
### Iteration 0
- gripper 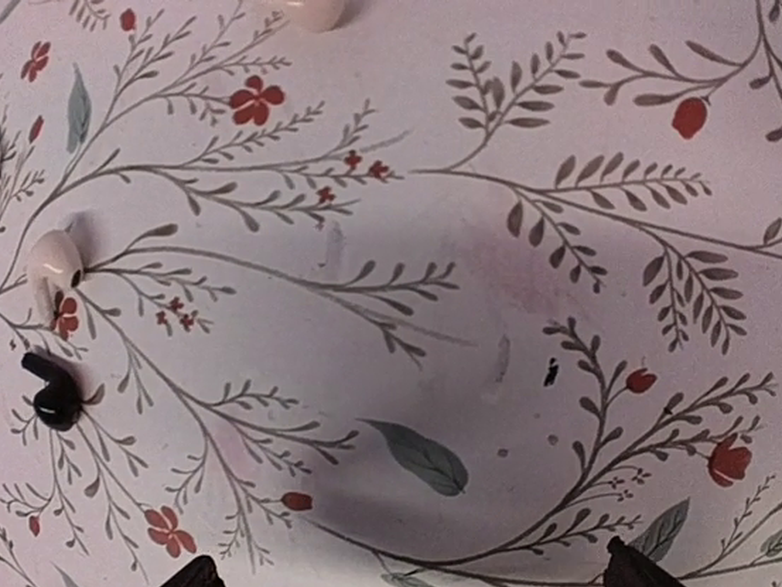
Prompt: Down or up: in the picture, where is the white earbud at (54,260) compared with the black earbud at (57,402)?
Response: Up


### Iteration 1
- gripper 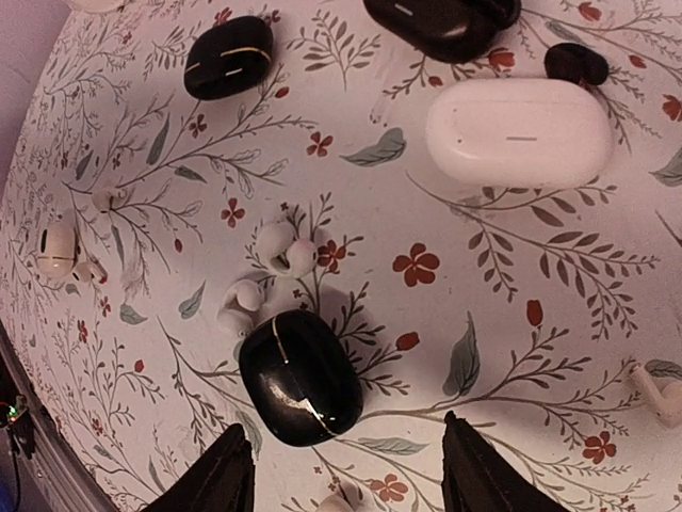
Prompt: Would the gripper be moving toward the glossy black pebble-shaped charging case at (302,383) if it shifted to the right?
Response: No

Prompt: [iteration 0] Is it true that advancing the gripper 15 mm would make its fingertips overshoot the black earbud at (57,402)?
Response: No

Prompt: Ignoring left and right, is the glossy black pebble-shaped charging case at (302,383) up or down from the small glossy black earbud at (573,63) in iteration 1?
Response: Down


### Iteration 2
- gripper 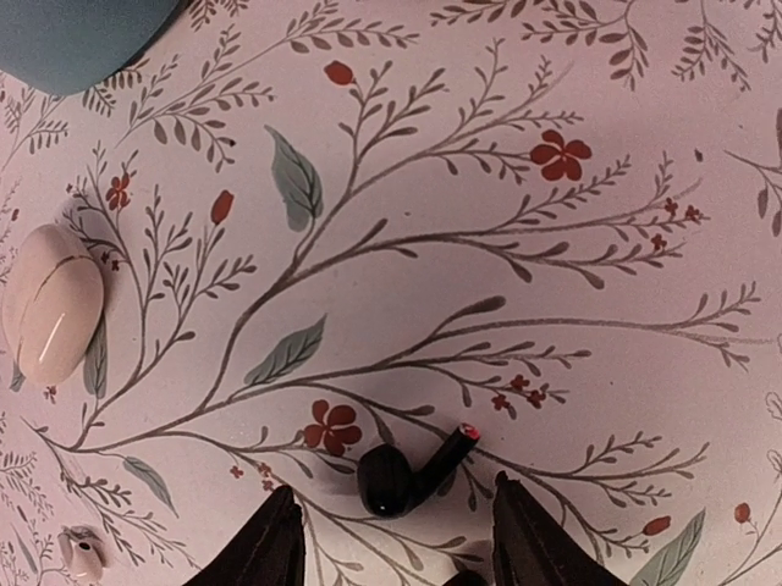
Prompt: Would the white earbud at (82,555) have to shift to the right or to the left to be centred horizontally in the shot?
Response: Right

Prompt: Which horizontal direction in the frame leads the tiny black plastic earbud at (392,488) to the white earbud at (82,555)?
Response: Left

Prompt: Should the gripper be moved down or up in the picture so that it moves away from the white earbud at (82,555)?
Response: Up

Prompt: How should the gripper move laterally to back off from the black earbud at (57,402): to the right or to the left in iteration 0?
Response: Right

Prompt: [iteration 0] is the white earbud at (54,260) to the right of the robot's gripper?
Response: No

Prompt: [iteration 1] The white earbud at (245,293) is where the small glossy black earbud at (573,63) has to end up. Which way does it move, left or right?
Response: Left

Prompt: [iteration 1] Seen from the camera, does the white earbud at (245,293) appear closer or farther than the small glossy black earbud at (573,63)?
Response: Farther

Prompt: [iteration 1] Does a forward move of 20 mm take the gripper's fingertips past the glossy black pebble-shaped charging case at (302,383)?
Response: No

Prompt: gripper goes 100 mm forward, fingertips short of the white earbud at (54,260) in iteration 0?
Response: No

